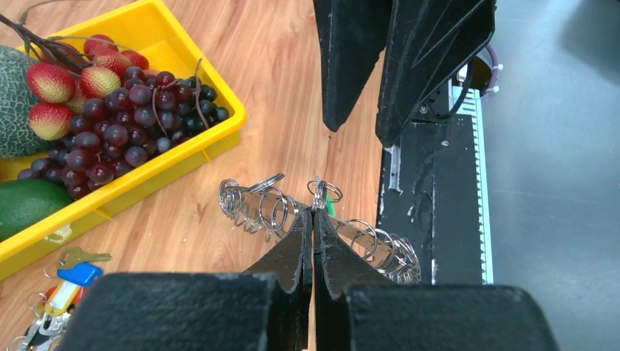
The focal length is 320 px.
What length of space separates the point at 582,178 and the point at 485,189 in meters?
0.13

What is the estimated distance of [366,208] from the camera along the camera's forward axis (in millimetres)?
374

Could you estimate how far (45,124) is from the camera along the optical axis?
30.7 cm

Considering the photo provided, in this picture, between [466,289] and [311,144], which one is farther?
[311,144]

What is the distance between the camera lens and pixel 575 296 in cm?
33.5

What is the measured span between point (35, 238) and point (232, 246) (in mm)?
179

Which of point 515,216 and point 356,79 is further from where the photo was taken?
point 515,216

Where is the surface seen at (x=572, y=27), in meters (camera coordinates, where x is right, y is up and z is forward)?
(0.418, 0.246, 0.510)

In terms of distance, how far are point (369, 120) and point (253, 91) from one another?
0.17m

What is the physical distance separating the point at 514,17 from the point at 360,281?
61.9 centimetres

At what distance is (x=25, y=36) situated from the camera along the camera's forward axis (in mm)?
301

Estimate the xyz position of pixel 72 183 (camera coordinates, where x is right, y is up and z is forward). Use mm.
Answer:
(-239, -5, 307)

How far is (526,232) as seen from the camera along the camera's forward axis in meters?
0.36

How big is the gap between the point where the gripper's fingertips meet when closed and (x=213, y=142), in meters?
0.23

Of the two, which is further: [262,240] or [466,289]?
[262,240]

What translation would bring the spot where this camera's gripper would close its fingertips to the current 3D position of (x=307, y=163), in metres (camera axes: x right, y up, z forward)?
(-0.009, 0.036, 0.247)

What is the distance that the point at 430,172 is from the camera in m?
0.39

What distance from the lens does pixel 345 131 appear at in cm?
41.8

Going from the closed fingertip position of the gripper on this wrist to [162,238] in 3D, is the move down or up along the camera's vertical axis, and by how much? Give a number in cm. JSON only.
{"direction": "down", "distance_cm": 5.0}

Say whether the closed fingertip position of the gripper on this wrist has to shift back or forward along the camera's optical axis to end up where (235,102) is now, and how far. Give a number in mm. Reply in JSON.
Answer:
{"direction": "forward", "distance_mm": 206}

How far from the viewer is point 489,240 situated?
35.8 cm

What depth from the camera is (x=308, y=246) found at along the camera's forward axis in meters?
0.10

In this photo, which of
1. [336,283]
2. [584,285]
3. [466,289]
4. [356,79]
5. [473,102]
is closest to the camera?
[466,289]

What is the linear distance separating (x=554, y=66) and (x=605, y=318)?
0.35 metres

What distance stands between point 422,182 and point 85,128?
14.48 inches

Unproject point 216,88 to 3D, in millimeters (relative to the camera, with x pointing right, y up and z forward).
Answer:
(-116, 105, 371)

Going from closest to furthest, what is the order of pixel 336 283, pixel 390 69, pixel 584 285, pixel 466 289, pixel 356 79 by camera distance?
1. pixel 466 289
2. pixel 336 283
3. pixel 390 69
4. pixel 356 79
5. pixel 584 285
